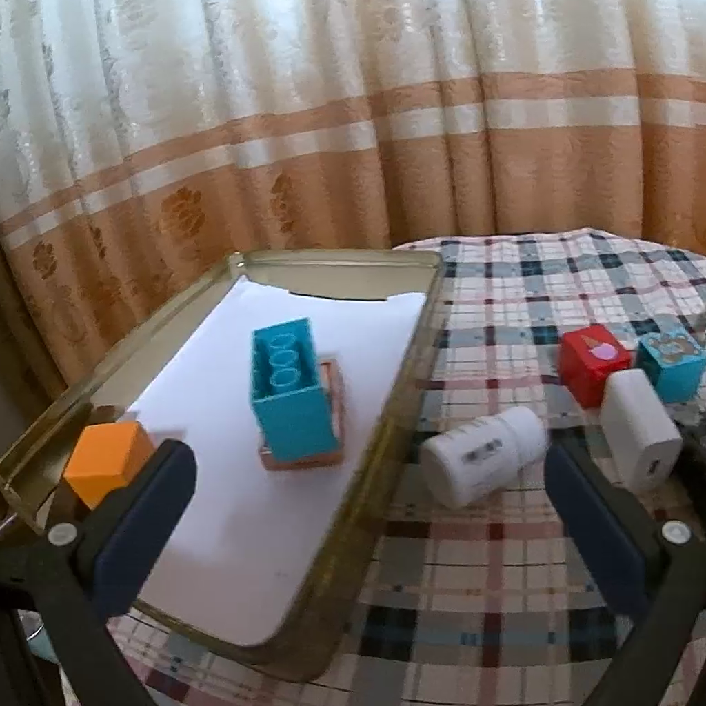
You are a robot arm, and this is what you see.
From which side of the photo should a sideways-moving cover start so that the white round adapter stays visible longer than the teal cube near (669,365), right or left? Right
If the white round adapter tows the orange cube near (108,461) behind it, which way is the pair heading in the image, left or right? Right
Turn this picture upside down. Is the white charger then on the left or right of the orange cube near (108,461)? Left
